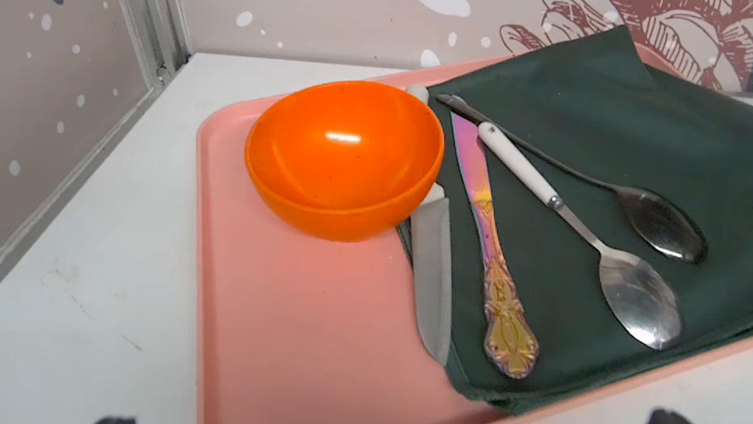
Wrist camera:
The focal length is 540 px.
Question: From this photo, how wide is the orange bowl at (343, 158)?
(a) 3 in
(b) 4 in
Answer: (b) 4 in

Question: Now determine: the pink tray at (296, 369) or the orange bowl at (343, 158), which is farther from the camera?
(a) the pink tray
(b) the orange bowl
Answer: (b) the orange bowl

